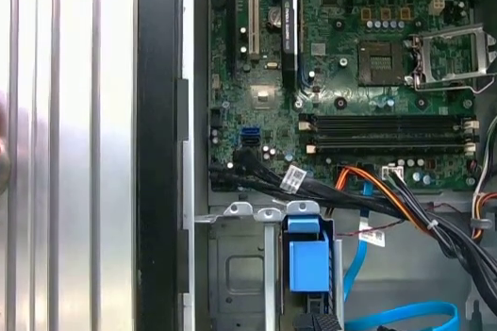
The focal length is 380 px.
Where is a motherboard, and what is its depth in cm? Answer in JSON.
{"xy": [367, 51], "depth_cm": 34.5}
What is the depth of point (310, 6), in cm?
34.8
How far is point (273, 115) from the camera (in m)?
0.342
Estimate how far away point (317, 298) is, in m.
0.200
